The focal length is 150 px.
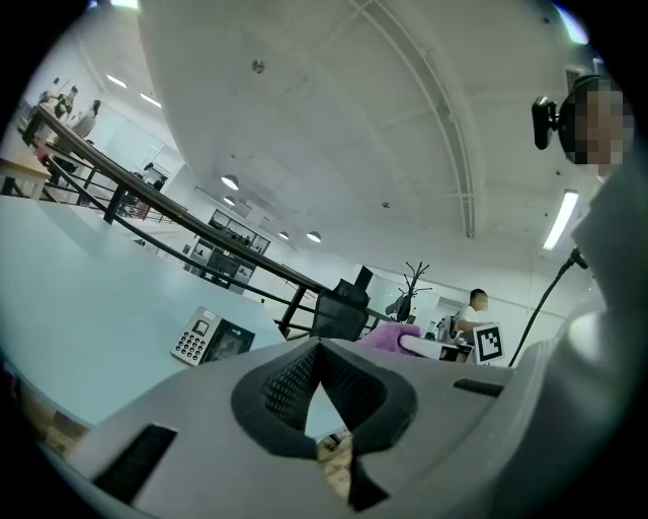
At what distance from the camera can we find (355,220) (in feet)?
15.746

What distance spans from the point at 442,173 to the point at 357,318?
291.2 centimetres

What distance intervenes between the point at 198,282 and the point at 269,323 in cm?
43.4

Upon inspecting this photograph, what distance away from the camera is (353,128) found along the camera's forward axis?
87.86 inches

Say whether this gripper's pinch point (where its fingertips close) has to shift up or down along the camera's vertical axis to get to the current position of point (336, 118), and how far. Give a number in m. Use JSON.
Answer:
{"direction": "up", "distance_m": 2.613}

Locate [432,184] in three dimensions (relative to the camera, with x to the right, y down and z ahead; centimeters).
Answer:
(214.0, -146.6, 244.0)

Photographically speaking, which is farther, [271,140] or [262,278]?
[262,278]

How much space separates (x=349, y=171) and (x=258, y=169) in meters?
2.984

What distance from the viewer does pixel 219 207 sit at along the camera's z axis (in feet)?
19.578

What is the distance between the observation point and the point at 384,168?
2722 millimetres

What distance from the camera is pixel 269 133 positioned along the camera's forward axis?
113.42 inches

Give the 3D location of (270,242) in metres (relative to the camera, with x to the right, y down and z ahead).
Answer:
(-2.716, -0.871, 7.594)

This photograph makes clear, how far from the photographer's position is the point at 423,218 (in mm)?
3322

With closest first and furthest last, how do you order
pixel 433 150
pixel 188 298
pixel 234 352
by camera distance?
pixel 234 352
pixel 188 298
pixel 433 150

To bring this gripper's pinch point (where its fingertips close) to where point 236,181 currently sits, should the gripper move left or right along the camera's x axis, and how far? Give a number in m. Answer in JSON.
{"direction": "left", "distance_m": 2.285}

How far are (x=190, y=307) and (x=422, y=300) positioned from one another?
537.0 centimetres

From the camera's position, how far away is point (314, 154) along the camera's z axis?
3.138 meters

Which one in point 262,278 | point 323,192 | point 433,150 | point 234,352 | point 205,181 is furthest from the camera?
point 262,278

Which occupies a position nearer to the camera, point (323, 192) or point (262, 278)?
point (323, 192)

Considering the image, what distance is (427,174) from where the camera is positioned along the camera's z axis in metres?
2.327

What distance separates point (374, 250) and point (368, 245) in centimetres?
28.6

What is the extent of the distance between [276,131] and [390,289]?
19.212 feet

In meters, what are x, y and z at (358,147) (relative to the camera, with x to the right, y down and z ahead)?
(0.691, -2.195, 2.551)

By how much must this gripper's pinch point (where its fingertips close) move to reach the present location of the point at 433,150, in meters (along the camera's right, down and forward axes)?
(1.811, -1.857, 1.759)

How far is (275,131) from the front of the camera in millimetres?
2803

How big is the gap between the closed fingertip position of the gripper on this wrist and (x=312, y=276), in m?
6.263

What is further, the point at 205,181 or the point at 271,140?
the point at 205,181
